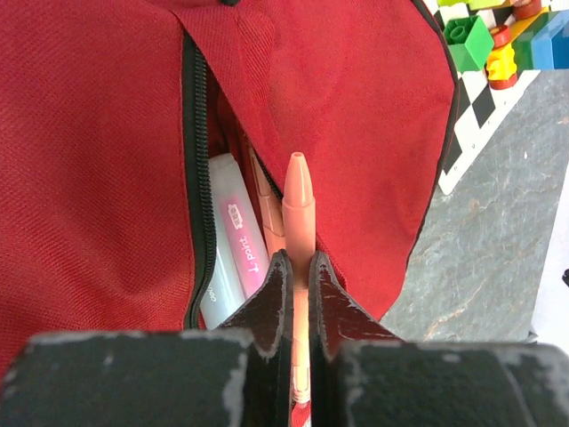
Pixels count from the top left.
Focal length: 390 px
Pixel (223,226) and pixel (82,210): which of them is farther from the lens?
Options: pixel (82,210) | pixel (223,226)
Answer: pixel (223,226)
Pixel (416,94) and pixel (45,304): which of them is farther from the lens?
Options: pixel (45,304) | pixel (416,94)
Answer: pixel (416,94)
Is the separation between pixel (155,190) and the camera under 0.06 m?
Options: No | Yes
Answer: No
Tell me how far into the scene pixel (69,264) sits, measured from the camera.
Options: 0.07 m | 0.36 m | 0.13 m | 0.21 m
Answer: 0.13 m
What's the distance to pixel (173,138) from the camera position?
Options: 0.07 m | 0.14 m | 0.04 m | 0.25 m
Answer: 0.14 m
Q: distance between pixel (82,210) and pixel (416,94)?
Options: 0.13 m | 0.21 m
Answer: 0.21 m
